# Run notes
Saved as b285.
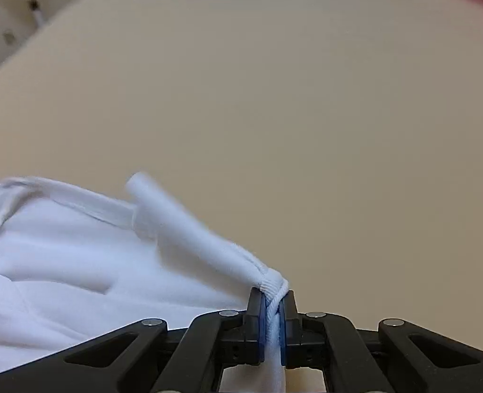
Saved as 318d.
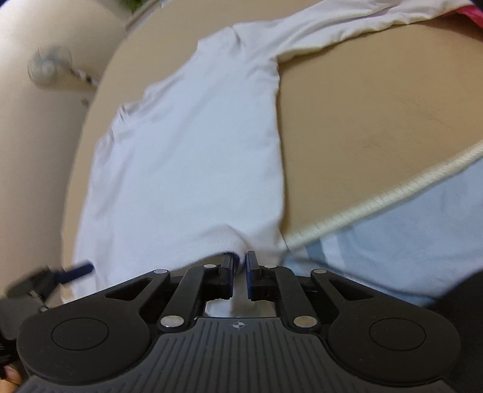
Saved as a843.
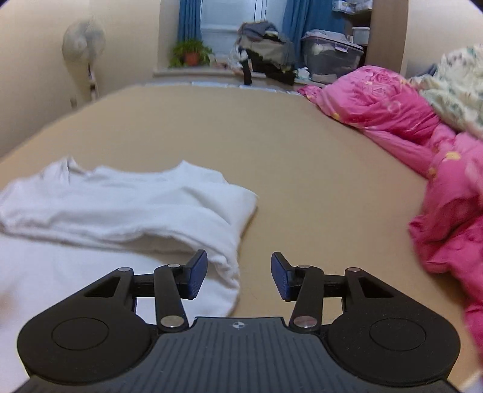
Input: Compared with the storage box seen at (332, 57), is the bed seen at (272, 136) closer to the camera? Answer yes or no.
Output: Yes
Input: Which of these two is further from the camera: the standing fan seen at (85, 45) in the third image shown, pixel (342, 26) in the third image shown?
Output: pixel (342, 26) in the third image shown
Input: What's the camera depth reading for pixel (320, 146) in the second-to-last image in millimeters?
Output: 228
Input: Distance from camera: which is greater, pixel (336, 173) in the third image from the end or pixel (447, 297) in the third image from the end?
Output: pixel (336, 173) in the third image from the end
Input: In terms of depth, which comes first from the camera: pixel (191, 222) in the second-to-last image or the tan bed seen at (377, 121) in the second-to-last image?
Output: tan bed seen at (377, 121) in the second-to-last image
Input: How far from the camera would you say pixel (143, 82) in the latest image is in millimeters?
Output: 1914
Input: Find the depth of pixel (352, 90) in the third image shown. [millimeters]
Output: 812
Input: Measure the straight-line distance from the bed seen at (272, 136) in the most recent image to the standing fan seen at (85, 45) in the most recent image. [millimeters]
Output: 2102
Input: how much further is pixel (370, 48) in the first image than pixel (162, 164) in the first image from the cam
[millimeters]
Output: 109
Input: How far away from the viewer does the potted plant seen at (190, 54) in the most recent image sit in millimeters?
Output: 2019
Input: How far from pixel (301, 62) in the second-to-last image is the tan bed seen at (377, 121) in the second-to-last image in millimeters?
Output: 146
